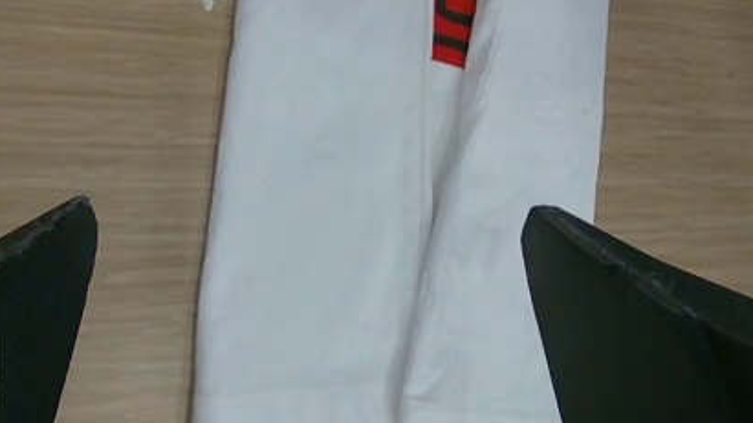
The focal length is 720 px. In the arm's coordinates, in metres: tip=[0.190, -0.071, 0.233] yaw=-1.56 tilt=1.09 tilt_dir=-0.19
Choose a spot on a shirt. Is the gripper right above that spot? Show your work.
Shirt: pixel (310, 222)
Going straight down, the gripper lands at: (158, 245)
Error right in the picture ≈ 0.078 m
Error up in the picture ≈ 0.012 m
Picture right, in the arm's axes = (cos(yaw), sin(yaw)) = (cos(-1.56), sin(-1.56)) = (0.011, -1.000)
Picture up, in the arm's axes = (-sin(yaw), cos(yaw)) = (1.000, 0.011)
Move = error right * picture right + error up * picture up = 0.078 * (0.011, -1.000) + 0.012 * (1.000, 0.011) = (0.013, -0.078) m
Goal = tip + move = (0.190, -0.071) + (0.013, -0.078) = (0.203, -0.149) m
Distance to move = sqrt(0.013^2 + (-0.078)^2) = 0.079 m
Lined up (within 0.02 m)? 0.079 >= 0.02, so no
